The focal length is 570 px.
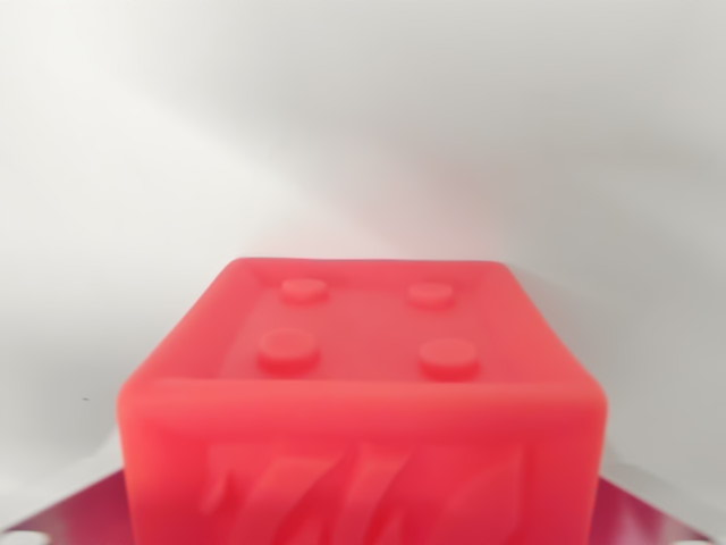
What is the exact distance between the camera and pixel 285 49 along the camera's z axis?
0.341 ft

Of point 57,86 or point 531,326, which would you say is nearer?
point 531,326

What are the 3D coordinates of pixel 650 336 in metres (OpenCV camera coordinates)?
(0.057, 0.013, 0.118)

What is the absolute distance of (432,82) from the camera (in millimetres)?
105

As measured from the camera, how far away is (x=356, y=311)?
0.09 m

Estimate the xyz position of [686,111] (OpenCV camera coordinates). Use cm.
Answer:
(5.8, -3.0, 10.6)

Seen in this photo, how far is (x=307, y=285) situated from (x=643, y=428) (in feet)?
0.27

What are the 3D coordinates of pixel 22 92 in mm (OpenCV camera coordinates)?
(-64, -34, 107)

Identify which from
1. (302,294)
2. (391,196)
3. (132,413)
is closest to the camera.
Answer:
(132,413)

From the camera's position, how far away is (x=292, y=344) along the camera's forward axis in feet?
0.24

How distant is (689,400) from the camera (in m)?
0.12

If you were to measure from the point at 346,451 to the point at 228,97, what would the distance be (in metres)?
0.07

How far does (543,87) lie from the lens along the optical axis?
105 mm

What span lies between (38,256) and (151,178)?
0.03 meters

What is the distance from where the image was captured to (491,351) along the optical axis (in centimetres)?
7.6

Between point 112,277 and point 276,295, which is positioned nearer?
point 276,295

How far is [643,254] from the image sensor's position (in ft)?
0.37

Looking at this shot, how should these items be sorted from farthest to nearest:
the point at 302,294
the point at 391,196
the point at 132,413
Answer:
the point at 391,196 → the point at 302,294 → the point at 132,413

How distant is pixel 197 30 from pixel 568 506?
0.10 metres

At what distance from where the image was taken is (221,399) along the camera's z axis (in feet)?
0.21

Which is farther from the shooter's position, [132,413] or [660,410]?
[660,410]

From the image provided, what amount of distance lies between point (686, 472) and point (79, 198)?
139 millimetres
